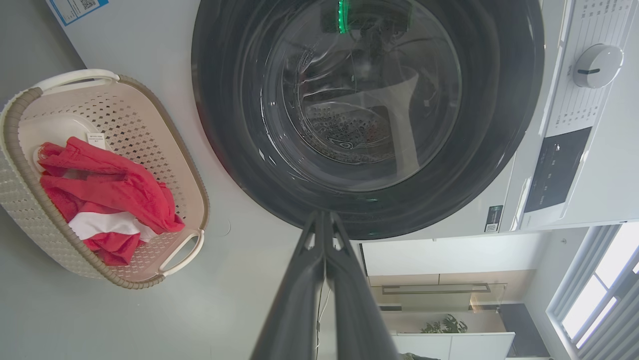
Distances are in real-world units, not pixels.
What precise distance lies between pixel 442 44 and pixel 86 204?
518 mm

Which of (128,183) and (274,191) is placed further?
(274,191)

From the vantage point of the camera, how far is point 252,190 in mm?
443

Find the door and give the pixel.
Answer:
(224, 125)

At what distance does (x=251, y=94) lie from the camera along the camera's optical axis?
376 millimetres

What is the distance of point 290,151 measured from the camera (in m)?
0.446

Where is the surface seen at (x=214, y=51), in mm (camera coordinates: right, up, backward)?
(-148, 196, -332)

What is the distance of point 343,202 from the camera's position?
0.460 meters

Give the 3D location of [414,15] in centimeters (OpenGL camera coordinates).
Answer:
(12.6, 23.9, -32.1)

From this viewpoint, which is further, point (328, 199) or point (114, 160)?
point (328, 199)

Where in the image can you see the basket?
[29, 100]

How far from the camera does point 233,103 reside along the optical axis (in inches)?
14.62

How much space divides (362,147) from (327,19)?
20.7cm

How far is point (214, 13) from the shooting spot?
310 mm

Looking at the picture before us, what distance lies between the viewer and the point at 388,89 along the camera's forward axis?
0.390 m

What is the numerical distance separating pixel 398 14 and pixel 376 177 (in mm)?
251

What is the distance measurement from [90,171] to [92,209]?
0.162 ft

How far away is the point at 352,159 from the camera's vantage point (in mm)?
459

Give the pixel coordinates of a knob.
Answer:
[596,65]

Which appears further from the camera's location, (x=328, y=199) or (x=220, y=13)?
(x=328, y=199)
